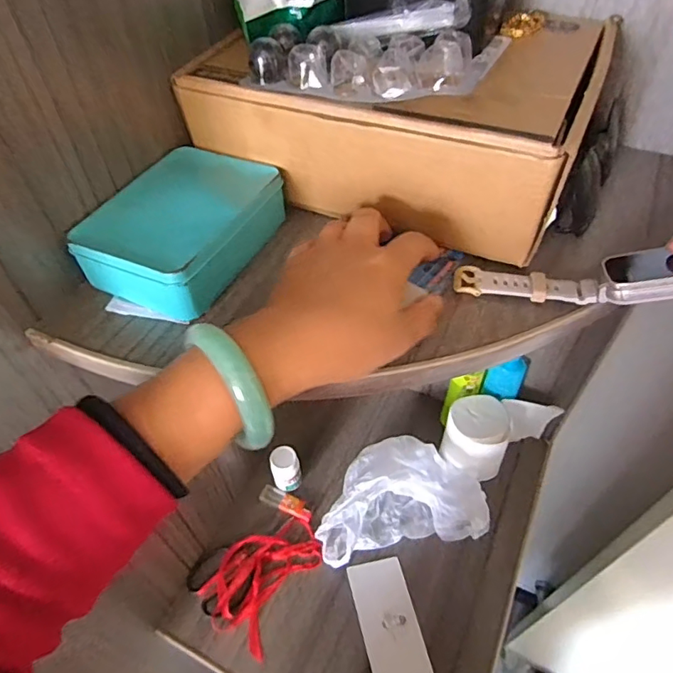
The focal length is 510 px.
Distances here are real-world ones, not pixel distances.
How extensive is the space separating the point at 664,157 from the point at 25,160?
46.5 cm

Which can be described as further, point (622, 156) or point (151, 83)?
point (622, 156)

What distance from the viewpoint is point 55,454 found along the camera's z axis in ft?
0.651

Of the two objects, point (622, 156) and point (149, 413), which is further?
point (622, 156)

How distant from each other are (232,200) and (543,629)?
1209 millimetres

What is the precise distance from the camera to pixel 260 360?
22.9 cm

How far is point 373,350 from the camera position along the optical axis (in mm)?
262

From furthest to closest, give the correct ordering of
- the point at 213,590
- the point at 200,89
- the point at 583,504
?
1. the point at 583,504
2. the point at 213,590
3. the point at 200,89

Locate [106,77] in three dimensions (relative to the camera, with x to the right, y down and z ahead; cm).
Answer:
(-14.0, -15.8, 31.1)

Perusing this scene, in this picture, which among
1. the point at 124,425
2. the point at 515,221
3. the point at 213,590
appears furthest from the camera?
the point at 213,590

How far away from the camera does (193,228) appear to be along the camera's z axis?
317 millimetres

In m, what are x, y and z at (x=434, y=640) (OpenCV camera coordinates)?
(0.117, 0.362, 0.610)

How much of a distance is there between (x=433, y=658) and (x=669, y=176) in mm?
559

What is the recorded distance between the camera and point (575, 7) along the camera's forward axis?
1.254 ft

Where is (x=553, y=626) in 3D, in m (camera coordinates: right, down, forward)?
(0.468, 0.626, 1.105)

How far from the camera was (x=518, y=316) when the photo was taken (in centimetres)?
31.7

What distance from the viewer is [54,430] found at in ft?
0.683

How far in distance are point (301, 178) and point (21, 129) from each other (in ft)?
0.550

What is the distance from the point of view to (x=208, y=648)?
619 mm

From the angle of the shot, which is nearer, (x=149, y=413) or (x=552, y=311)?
(x=149, y=413)

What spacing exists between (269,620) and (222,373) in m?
0.527

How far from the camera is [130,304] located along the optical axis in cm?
33.0

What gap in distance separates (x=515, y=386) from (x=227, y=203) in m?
0.498
